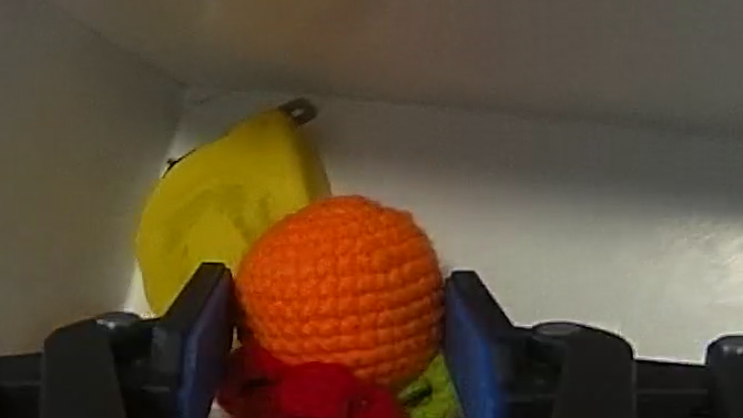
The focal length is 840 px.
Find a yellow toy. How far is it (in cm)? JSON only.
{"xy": [222, 204], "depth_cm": 19.8}
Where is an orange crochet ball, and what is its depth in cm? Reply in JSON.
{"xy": [339, 283], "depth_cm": 13.4}
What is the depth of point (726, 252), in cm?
16.0
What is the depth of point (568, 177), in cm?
18.1
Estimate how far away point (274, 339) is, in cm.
13.4
